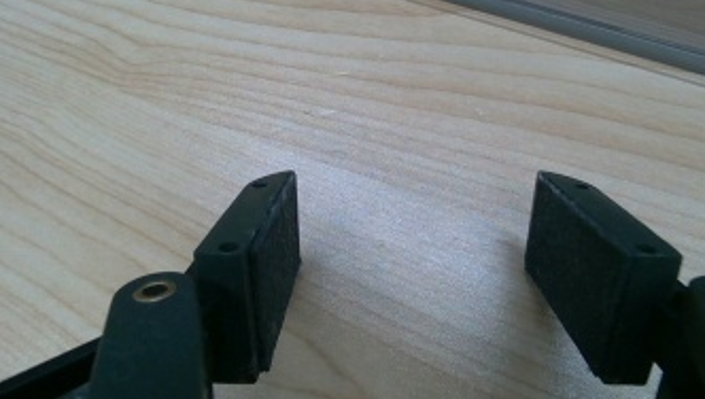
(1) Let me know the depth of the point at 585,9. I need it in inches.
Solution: 6 in.
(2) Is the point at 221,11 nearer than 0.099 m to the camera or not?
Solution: No.
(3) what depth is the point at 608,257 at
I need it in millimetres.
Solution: 67 mm.
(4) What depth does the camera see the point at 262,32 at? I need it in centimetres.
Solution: 15 cm.
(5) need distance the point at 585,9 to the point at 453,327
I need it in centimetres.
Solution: 11 cm.
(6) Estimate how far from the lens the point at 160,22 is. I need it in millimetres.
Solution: 154 mm.
